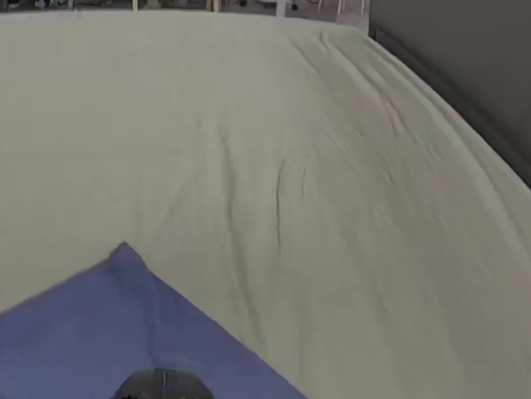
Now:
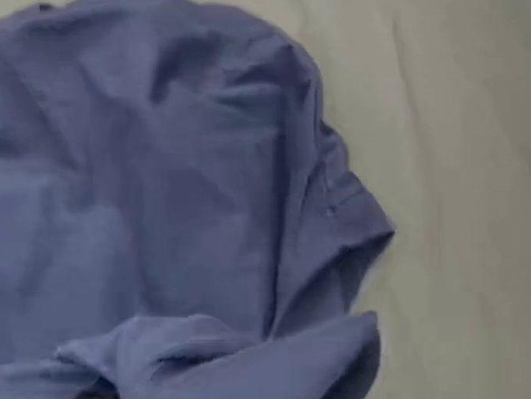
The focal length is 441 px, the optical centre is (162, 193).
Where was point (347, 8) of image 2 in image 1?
[250, 151]
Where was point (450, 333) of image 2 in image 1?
[272, 303]
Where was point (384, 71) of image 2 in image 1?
[262, 186]
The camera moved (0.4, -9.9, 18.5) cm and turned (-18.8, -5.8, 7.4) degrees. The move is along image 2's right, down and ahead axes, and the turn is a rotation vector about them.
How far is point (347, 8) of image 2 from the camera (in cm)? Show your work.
Match in image 1: (250, 151)
Lens distortion: too large to triangulate
Depth ≈ 29.3 cm
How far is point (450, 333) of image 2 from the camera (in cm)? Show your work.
Match in image 1: (272, 303)
Lens distortion: too large to triangulate
Depth ≈ 15.7 cm
